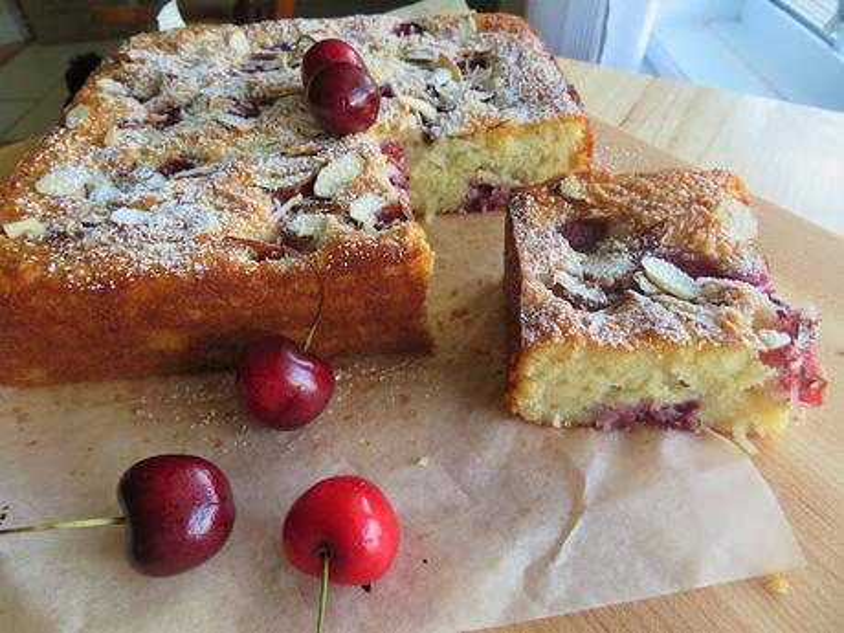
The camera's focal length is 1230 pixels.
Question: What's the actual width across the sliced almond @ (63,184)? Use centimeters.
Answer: 0.7 centimeters.

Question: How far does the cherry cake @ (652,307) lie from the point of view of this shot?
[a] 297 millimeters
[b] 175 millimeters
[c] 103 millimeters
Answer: a

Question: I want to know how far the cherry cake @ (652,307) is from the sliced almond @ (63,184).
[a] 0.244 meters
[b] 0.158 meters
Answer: b

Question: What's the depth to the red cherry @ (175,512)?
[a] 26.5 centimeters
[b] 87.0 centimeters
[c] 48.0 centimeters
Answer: a

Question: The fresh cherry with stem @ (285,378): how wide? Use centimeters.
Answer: 2.3 centimeters.

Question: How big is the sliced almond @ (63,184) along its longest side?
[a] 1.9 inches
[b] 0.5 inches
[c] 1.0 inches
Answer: b

